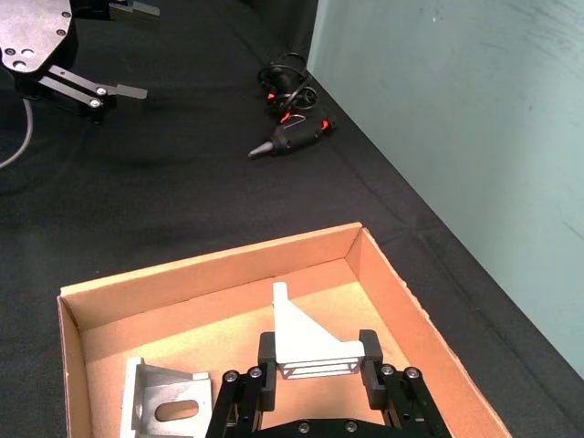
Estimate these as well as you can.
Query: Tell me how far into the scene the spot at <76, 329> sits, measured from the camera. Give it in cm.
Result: 20.5
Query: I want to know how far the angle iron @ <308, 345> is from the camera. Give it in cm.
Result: 14.7
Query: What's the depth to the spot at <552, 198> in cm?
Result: 51.0
